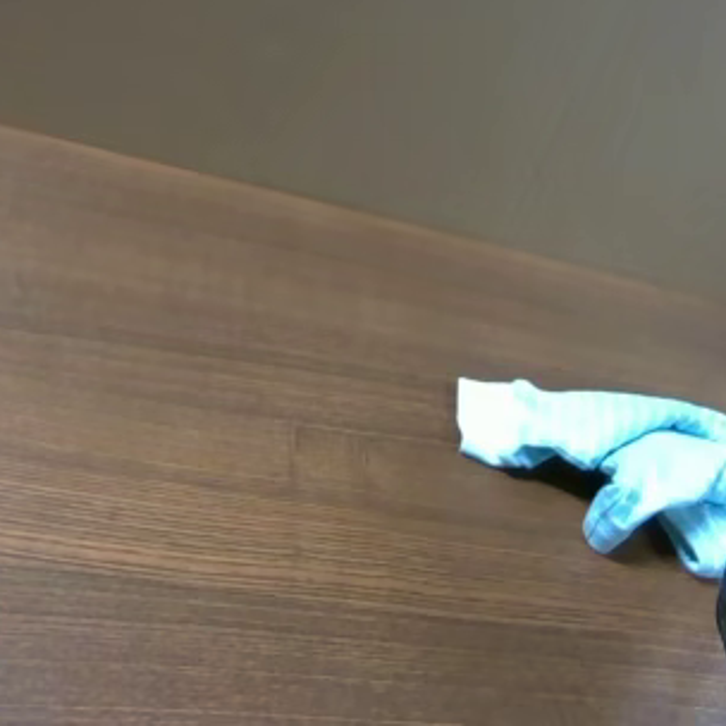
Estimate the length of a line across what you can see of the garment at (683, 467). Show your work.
Actual size ≈ 7.4 cm
Edges: (677, 550), (688, 405)
Apparent size = sqrt((688 - 677)^2 + (550 - 405)^2) = 145 px
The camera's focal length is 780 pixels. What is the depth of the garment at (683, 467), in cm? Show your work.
Distance = focal length * actual size / apparent size = 780 * 7.4 / 145 = 39.8 cm
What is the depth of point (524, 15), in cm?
57.1
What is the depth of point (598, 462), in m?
0.39
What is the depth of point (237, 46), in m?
0.56
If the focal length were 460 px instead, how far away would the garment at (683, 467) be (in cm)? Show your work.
Distance = focal length * actual size / apparent size = 460 * 7.4 / 145 = 23.5 cm
